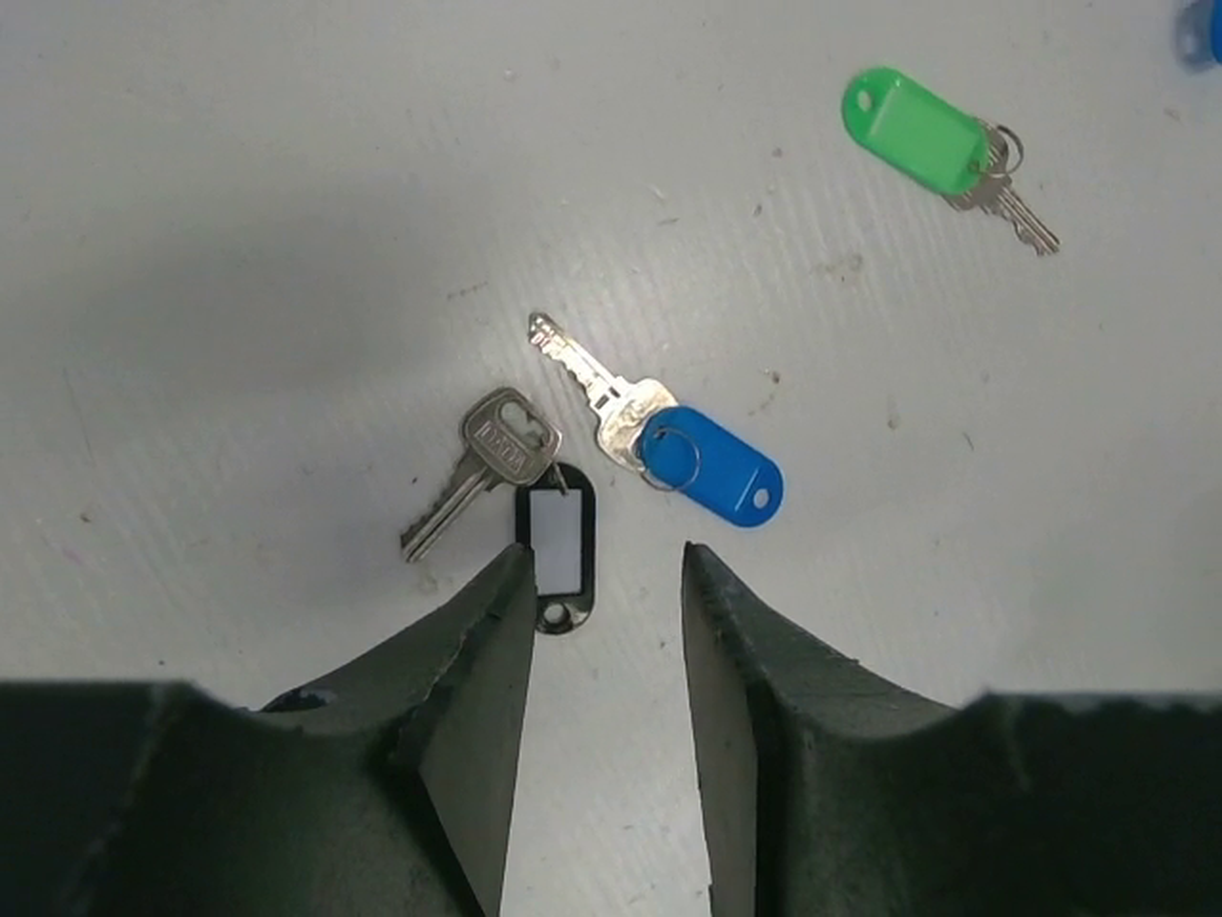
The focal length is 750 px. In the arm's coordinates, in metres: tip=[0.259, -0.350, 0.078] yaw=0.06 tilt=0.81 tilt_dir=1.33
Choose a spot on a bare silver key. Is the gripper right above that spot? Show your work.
Bare silver key: at (510, 440)
Spot straight below the gripper: (550, 507)
Error right in the picture ≈ -0.011 m
Error up in the picture ≈ 0.020 m
Picture right, in the arm's axes = (cos(yaw), sin(yaw)) = (cos(0.06), sin(0.06)) = (0.998, 0.060)
Picture up, in the arm's axes = (-sin(yaw), cos(yaw)) = (-0.060, 0.998)
Move = error right · picture right + error up · picture up = -0.011 · (0.998, 0.060) + 0.020 · (-0.060, 0.998) = (-0.012, 0.019) m
Target = tip + move = (0.259, -0.350) + (-0.012, 0.019) = (0.247, -0.331) m
Length of the move = √((-0.012)² + 0.019²) = 0.022 m
Lined up (within 0.02 m)? 0.022 ≥ 0.02, so no
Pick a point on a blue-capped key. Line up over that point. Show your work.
Blue-capped key: at (690, 453)
Spot straight below the gripper: (550, 507)
Error right in the picture ≈ 0.039 m
Error up in the picture ≈ 0.015 m
Picture right, in the arm's axes = (cos(yaw), sin(yaw)) = (cos(0.06), sin(0.06)) = (0.998, 0.060)
Picture up, in the arm's axes = (-sin(yaw), cos(yaw)) = (-0.060, 0.998)
Move = error right · picture right + error up · picture up = 0.039 · (0.998, 0.060) + 0.015 · (-0.060, 0.998) = (0.038, 0.017) m
Target = tip + move = (0.259, -0.350) + (0.038, 0.017) = (0.297, -0.333) m
Length of the move = √(0.038² + 0.017²) = 0.042 m
Already lined up (within 0.02 m)? 0.042 ≥ 0.02, so no
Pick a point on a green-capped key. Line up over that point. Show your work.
Green-capped key: at (898, 119)
Spot straight below the gripper: (550, 507)
Error right in the picture ≈ 0.101 m
Error up in the picture ≈ 0.110 m
Picture right, in the arm's axes = (cos(yaw), sin(yaw)) = (cos(0.06), sin(0.06)) = (0.998, 0.060)
Picture up, in the arm's axes = (-sin(yaw), cos(yaw)) = (-0.060, 0.998)
Move = error right · picture right + error up · picture up = 0.101 · (0.998, 0.060) + 0.110 · (-0.060, 0.998) = (0.094, 0.116) m
Target = tip + move = (0.259, -0.350) + (0.094, 0.116) = (0.353, -0.234) m
Length of the move = √(0.094² + 0.116²) = 0.149 m
Already lined up (within 0.02 m)? 0.149 ≥ 0.02, so no
